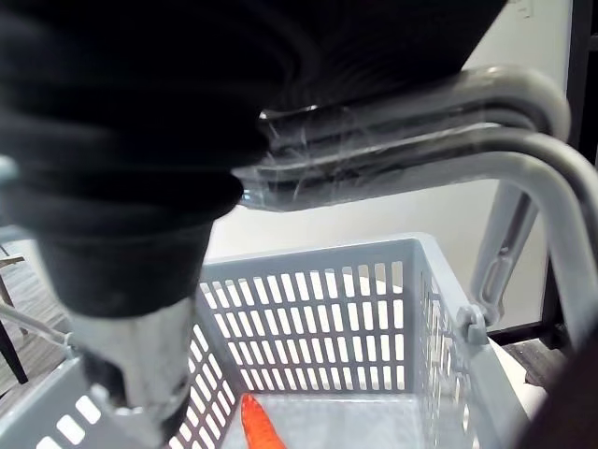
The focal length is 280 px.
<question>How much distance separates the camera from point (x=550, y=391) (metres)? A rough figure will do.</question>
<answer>Roughly 0.06 m.</answer>
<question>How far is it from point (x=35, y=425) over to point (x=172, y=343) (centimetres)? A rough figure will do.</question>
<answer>Roughly 20 cm.</answer>
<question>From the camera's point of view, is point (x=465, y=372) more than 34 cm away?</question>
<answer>No.</answer>
